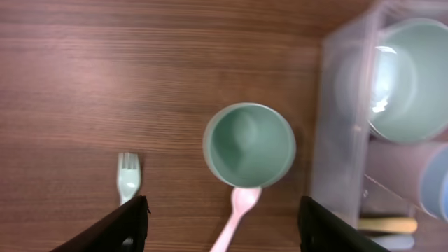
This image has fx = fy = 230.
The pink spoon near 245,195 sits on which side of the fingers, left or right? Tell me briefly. The pink spoon near 245,195? right.
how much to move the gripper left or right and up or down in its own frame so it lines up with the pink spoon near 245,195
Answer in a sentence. You'd move 27 millimeters to the right and 132 millimeters down.
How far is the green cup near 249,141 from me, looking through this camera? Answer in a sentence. That's 273 millimeters.
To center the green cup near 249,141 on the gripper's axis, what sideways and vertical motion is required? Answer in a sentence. The in-plane displacement from the gripper axis to the green cup near 249,141 amounts to 30 millimeters to the right and 64 millimeters down.
